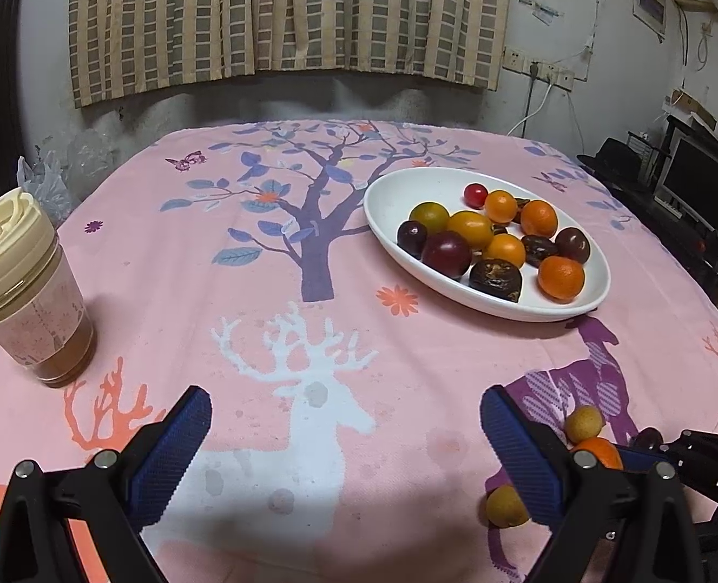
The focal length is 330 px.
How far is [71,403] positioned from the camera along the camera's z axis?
150 mm

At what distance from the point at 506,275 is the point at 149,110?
3.927 feet

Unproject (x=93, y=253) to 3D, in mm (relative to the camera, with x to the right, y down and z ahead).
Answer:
(-266, -40, 256)

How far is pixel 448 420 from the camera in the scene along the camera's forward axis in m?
0.18

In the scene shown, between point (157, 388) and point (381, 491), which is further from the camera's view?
point (157, 388)

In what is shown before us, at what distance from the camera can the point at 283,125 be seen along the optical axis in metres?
0.57

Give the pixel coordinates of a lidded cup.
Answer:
(22,288)

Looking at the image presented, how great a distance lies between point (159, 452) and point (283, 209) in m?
0.30

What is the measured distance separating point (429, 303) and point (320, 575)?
196 millimetres

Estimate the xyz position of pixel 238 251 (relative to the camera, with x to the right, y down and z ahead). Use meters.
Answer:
(-0.105, -0.036, 0.278)

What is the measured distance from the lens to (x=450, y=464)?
15.8 centimetres

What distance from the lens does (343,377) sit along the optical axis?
195 millimetres

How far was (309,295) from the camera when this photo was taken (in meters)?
0.24

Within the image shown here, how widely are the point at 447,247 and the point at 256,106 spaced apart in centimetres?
98.5

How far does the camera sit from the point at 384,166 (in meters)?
0.44

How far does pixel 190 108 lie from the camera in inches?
34.91

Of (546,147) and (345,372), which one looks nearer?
(345,372)

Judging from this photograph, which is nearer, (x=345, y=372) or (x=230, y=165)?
(x=345, y=372)
